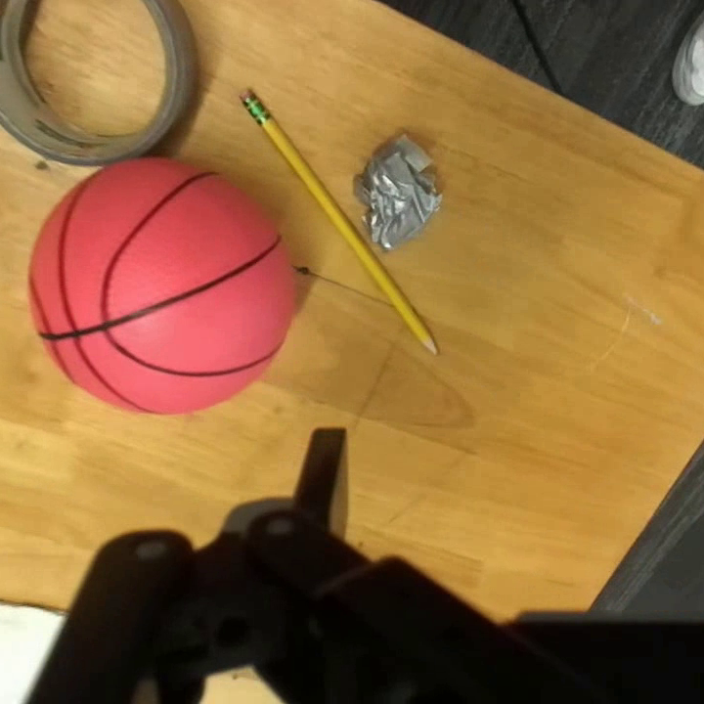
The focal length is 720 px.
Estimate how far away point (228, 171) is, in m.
0.386
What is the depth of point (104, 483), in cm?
45.4
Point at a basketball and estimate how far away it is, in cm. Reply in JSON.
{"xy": [161, 275], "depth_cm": 29.1}
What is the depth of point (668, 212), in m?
0.427
